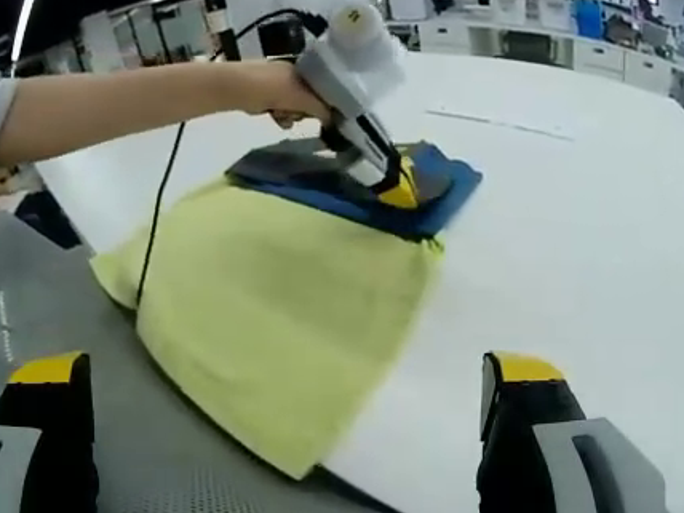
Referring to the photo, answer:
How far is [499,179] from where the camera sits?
399 millimetres

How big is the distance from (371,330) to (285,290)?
91mm

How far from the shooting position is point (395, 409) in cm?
21.4

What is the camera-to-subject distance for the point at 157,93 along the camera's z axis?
0.199 metres

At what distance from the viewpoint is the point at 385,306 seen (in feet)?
0.916

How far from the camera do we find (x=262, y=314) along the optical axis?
0.287 metres

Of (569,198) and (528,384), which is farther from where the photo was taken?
(569,198)

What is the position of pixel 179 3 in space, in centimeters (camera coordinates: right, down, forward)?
(-265.1, -431.2, 410.2)

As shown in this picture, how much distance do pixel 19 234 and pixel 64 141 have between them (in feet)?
0.600

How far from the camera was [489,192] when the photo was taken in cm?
38.0

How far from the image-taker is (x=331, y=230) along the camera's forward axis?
36.3cm

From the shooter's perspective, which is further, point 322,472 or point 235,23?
point 235,23

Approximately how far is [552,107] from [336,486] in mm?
736

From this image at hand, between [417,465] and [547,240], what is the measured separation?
250mm

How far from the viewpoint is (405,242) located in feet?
1.097

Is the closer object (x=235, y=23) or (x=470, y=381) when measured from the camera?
(x=470, y=381)

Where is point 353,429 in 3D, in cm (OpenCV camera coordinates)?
(1.2, 11.6, 20.6)

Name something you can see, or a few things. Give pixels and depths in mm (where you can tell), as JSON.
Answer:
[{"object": "white counter", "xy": [612, 242]}, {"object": "garment", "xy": [277, 306], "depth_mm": 293}]
